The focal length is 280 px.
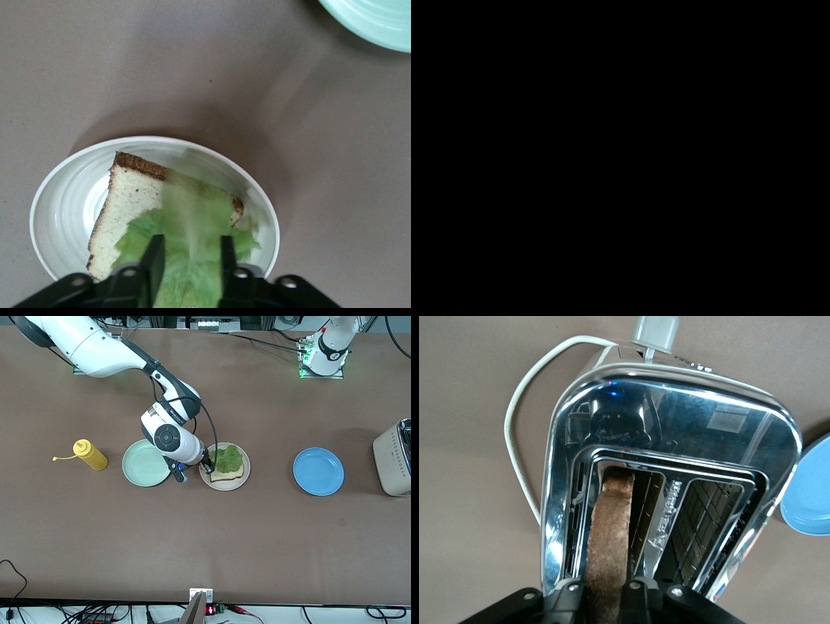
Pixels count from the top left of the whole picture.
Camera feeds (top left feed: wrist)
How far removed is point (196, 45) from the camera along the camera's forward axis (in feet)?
0.586

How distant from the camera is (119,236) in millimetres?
231

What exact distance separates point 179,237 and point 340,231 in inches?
6.09

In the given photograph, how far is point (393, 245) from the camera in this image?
256 mm

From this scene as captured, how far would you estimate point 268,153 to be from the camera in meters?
0.214

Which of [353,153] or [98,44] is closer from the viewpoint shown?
[98,44]

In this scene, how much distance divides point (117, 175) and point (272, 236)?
0.432ft

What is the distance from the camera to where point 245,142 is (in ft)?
0.688

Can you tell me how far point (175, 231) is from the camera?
0.623ft

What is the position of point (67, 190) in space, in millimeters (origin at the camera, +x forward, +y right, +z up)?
(214, -105, -28)

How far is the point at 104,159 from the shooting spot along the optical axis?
0.666 feet

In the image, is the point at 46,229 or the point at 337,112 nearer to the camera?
the point at 337,112

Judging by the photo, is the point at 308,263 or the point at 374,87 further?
the point at 308,263

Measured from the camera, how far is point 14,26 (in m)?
0.176

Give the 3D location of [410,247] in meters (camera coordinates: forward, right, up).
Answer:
(0.258, 0.195, -0.090)

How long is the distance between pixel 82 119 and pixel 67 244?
11.2cm
